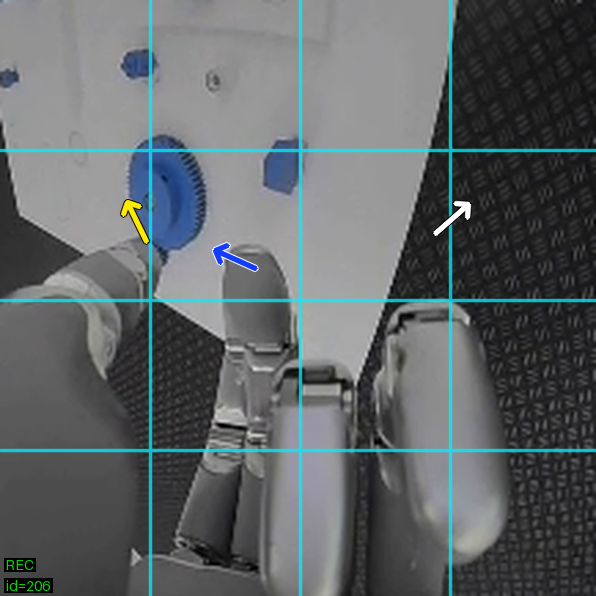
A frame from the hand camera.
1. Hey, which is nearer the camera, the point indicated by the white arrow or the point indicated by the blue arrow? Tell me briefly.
The point indicated by the white arrow is nearer the lens.
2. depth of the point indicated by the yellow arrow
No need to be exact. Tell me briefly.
Roughly 10 in.
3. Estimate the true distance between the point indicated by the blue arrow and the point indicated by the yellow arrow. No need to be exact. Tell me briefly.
roughly 3 in
